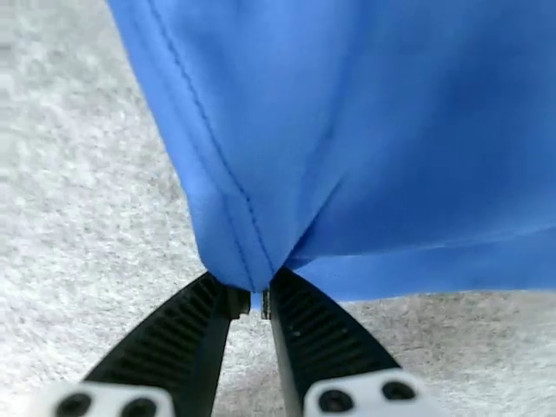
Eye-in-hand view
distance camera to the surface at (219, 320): 107 millimeters
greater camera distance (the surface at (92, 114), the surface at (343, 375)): the surface at (92, 114)
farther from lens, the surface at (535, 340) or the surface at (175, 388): the surface at (535, 340)
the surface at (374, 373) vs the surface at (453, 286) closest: the surface at (374, 373)
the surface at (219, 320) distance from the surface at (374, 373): 44 millimeters
